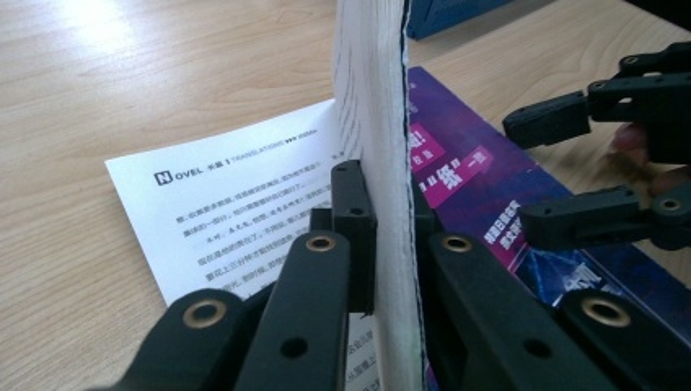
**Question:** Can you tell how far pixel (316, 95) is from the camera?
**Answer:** Approximately 0.21 meters.

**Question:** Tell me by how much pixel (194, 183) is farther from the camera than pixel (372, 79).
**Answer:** Approximately 0.08 meters.

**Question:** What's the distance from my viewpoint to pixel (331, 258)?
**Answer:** Approximately 0.07 meters.

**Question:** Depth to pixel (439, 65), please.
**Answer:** Approximately 0.24 meters.

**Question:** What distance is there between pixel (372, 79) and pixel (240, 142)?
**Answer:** Approximately 0.11 meters.

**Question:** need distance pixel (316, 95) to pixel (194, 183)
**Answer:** Approximately 0.09 meters.

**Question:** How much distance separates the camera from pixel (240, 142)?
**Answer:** Approximately 0.17 meters.

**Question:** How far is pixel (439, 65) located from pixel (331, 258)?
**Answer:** Approximately 0.21 meters.

